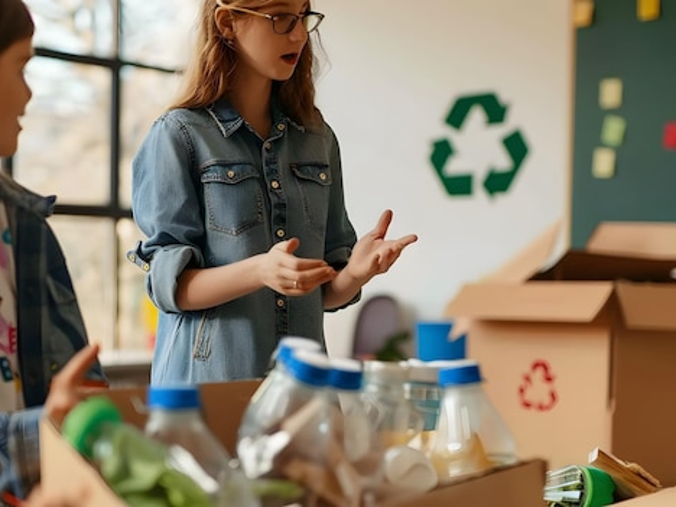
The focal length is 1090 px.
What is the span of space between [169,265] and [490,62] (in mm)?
2700

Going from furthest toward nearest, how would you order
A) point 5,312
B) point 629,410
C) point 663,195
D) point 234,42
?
1. point 663,195
2. point 629,410
3. point 234,42
4. point 5,312

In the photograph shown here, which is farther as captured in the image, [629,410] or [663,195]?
[663,195]

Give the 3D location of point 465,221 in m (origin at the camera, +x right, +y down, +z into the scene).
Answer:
(0.48, -0.12, 4.13)

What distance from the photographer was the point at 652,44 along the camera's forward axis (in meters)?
3.69

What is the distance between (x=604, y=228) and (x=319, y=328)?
1606 mm

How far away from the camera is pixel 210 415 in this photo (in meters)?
1.03

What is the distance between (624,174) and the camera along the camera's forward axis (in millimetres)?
3742

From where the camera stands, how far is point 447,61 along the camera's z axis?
4201 mm

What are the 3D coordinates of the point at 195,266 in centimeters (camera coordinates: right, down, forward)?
(-22, 2, 166)

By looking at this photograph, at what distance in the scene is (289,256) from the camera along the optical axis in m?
1.39

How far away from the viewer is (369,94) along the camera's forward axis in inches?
175

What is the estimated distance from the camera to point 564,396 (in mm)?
2422

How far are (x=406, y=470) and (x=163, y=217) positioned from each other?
2.84 ft

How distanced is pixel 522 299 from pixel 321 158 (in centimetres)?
84

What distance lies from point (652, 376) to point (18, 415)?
5.79 ft

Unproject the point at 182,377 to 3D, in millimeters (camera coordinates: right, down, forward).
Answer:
(-240, 192, 1686)

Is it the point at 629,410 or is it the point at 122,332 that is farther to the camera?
the point at 122,332

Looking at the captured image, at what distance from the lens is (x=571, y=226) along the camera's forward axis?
3.86 metres

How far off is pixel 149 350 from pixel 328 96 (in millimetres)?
1295

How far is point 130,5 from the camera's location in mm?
4364

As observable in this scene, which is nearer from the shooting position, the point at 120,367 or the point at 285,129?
the point at 285,129

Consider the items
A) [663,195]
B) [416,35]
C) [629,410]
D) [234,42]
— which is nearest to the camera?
[234,42]
